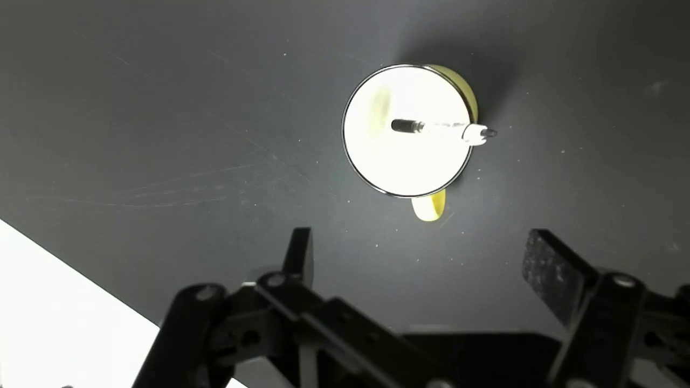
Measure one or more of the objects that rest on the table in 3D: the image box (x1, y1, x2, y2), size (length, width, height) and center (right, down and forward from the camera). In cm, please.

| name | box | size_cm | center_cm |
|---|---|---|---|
| yellow enamel mug | [342, 64, 478, 221] | [11.0, 9.5, 9.4] | [5.9, -5.5, 32.7] |

